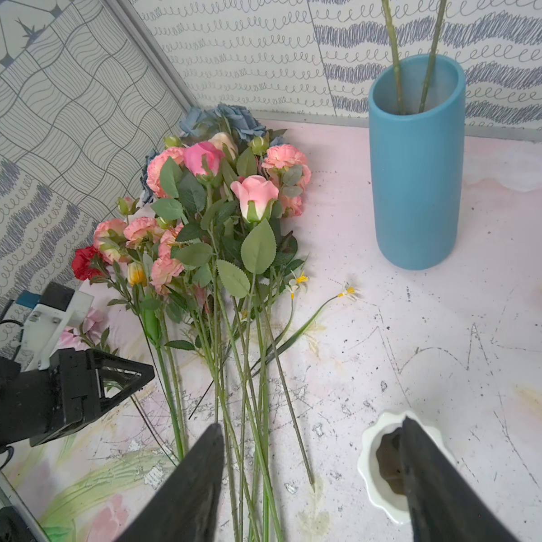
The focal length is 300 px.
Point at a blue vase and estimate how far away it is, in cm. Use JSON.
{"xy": [416, 143], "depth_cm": 23.4}
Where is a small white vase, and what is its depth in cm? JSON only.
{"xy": [385, 499], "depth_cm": 16.3}
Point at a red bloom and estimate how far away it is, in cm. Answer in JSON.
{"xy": [81, 264], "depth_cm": 53.8}
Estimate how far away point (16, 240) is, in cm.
52.9
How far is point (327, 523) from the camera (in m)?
0.313
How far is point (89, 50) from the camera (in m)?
0.560
